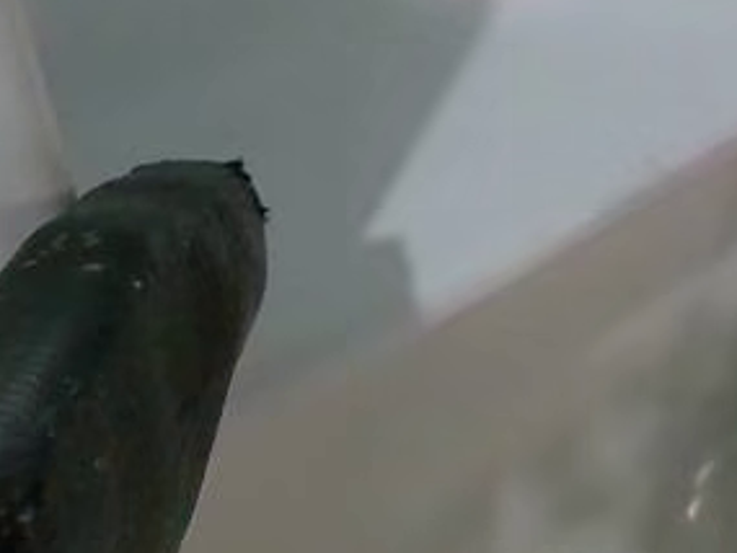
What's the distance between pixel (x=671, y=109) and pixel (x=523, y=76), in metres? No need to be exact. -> ~0.03 m
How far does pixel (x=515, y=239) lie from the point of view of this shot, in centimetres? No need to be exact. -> Its depth is about 17 cm.
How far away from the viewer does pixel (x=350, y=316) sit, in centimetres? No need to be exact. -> About 15 cm.
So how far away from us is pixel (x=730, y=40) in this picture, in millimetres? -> Looks like 220 mm.
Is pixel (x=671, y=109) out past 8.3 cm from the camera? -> Yes
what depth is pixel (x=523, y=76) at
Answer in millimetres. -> 208 mm.
